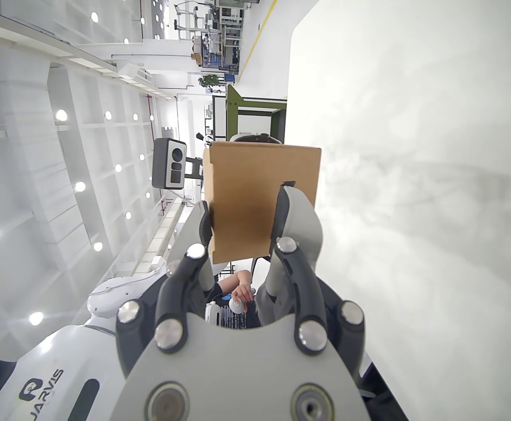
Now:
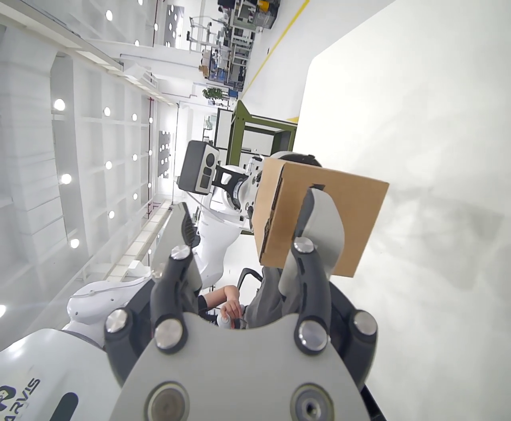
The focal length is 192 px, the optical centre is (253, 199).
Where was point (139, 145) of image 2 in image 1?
[144, 144]
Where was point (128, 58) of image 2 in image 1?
[120, 58]
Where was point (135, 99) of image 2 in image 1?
[133, 98]
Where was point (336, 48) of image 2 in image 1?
[314, 13]
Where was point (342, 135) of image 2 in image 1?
[328, 106]
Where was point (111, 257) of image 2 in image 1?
[134, 255]
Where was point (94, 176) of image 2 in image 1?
[106, 181]
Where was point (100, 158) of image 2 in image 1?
[109, 162]
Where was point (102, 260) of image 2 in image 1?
[126, 258]
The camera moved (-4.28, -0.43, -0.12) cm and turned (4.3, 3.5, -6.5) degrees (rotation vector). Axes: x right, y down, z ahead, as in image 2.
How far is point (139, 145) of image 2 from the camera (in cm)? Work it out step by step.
Same point in image 1: (144, 144)
Lens distortion: small
Corrected for the turn = (144, 144) rotated by (-4.3, -3.5, 6.5) degrees = (137, 145)
Parallax in x = 137 − 139 = -2 px, too small to triangulate
Depth by eye ≈ 475.0 cm
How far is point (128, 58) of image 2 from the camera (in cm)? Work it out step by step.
Same point in image 1: (120, 58)
Lens distortion: too large to triangulate
Depth by eye ≈ 324.1 cm
